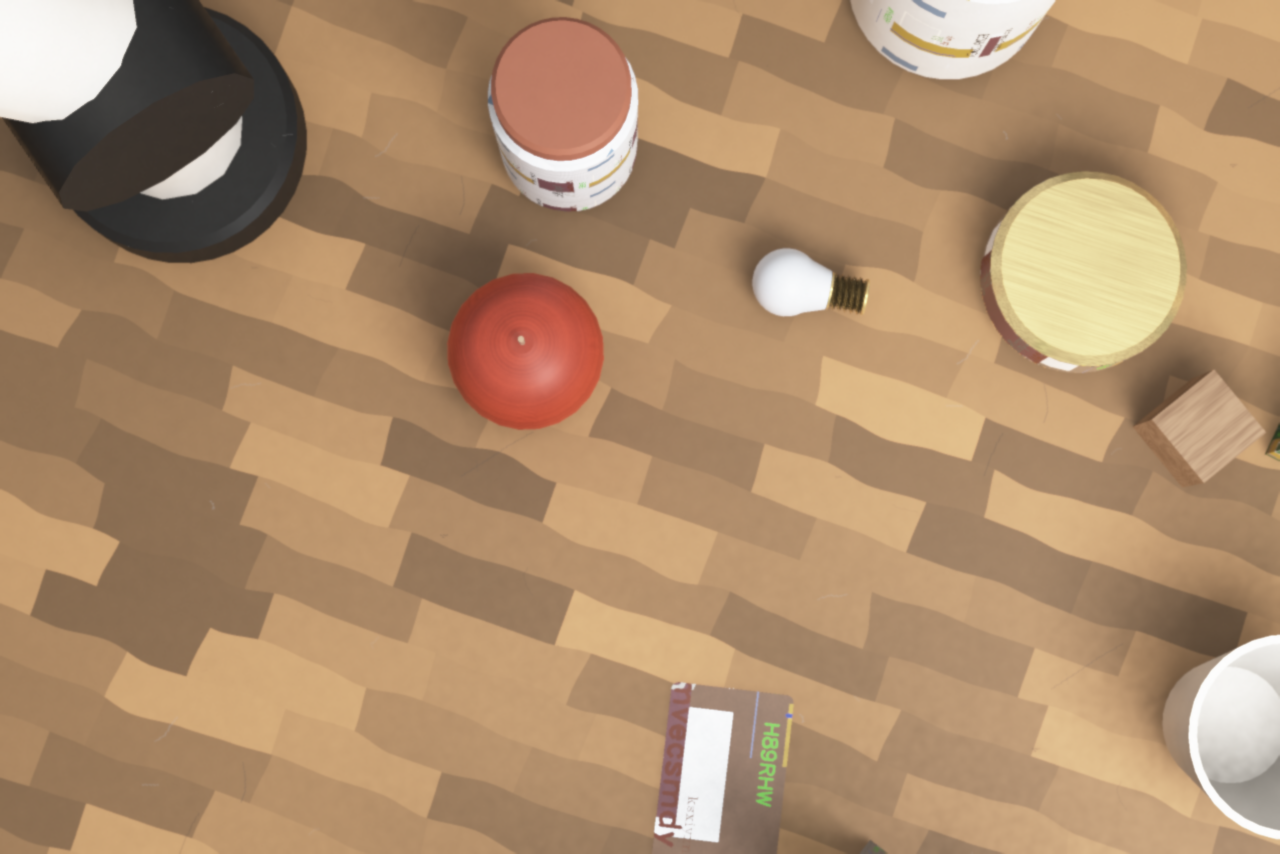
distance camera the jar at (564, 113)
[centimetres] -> 80.9 cm or so.
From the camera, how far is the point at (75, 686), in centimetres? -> It's about 89.8 cm away.
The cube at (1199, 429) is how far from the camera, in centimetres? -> 87.5 cm from the camera.
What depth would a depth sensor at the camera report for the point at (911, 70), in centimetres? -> Roughly 91.5 cm.
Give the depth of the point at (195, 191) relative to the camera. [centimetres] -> Approximately 87.9 cm.
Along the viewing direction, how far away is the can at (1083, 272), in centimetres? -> Roughly 88.1 cm.
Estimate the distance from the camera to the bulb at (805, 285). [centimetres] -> The depth is 88.8 cm.
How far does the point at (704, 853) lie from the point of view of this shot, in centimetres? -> Roughly 89.2 cm.
